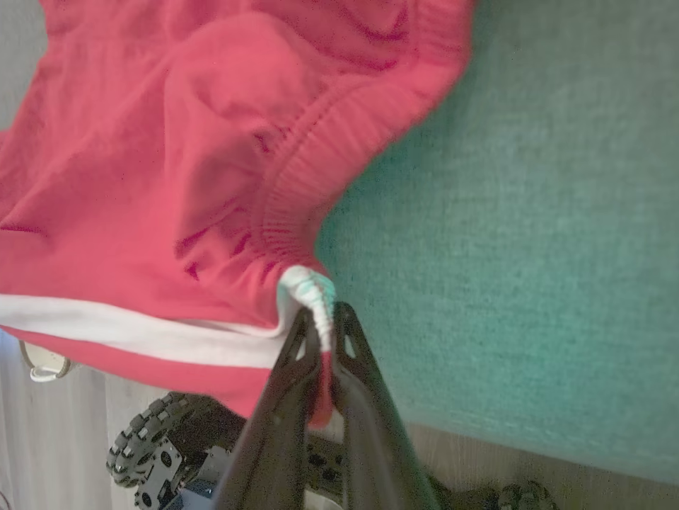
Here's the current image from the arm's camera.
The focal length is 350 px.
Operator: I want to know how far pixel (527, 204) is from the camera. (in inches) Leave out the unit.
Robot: 4.0
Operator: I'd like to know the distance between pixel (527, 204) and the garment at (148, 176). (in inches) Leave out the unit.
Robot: 5.7
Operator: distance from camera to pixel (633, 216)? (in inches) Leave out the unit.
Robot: 3.6
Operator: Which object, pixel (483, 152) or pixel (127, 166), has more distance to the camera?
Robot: pixel (127, 166)
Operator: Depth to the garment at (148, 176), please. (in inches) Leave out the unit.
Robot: 5.8
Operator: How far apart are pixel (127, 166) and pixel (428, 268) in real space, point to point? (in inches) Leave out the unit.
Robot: 5.2
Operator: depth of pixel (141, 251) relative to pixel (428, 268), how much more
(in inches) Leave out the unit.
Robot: 1.1
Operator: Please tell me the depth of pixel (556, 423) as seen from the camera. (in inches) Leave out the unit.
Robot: 4.4
